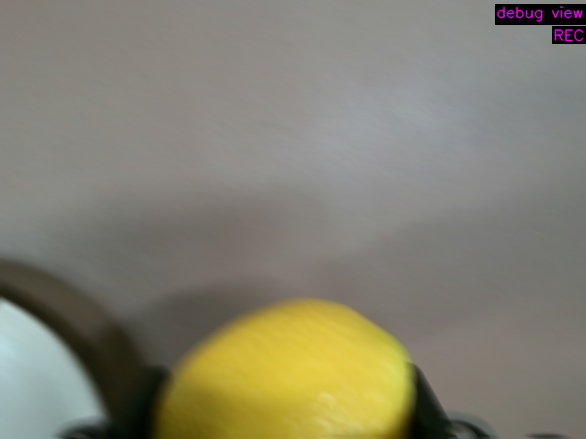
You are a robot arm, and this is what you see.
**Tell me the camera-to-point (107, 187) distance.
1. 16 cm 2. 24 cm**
2

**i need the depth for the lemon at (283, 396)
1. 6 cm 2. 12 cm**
2

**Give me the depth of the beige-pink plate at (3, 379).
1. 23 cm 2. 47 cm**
1

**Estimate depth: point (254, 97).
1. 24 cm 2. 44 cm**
1

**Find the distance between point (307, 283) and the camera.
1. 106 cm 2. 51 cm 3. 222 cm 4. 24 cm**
4

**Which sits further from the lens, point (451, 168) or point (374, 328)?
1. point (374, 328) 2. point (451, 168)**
2

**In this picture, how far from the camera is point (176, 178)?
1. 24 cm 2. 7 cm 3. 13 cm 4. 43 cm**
1

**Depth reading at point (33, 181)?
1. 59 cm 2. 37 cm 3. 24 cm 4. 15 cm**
3

